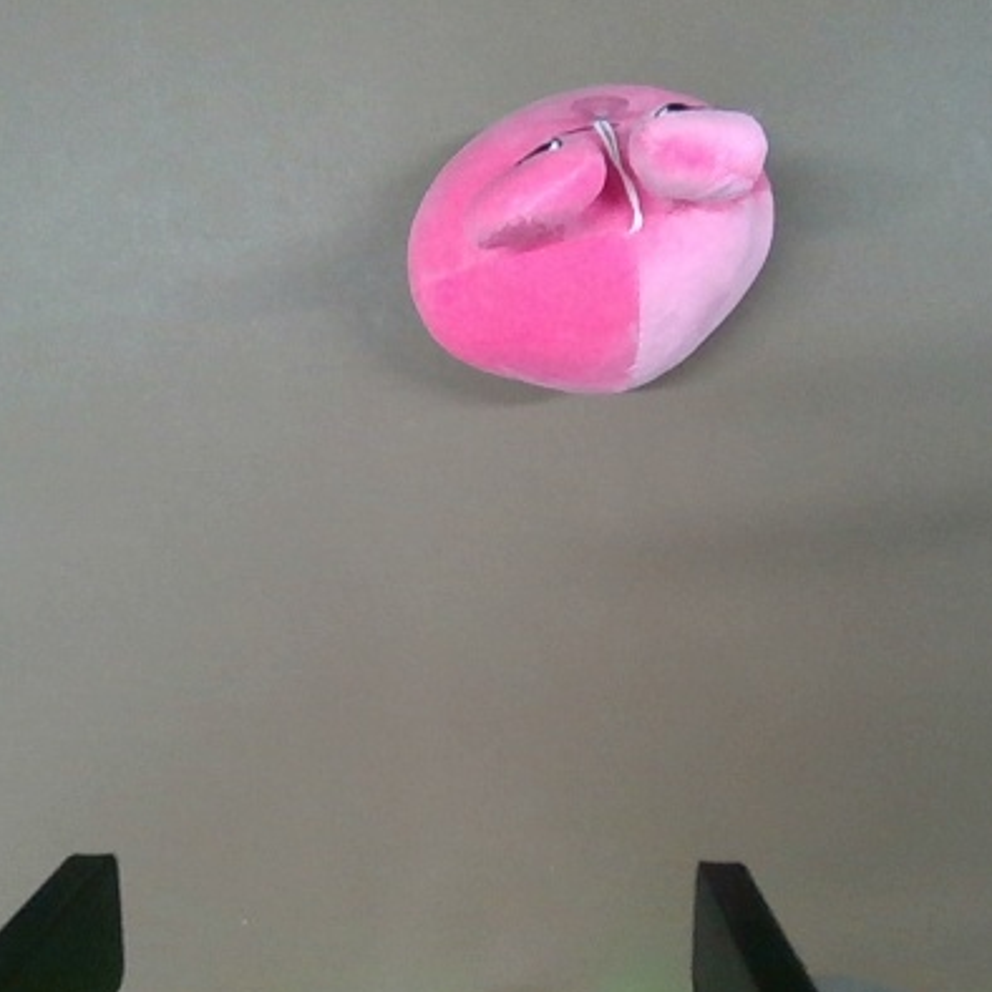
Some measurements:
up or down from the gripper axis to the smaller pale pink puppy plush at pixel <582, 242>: Up.
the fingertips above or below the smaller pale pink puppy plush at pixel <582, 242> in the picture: Below.
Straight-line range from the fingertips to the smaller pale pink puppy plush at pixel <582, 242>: 32 centimetres.
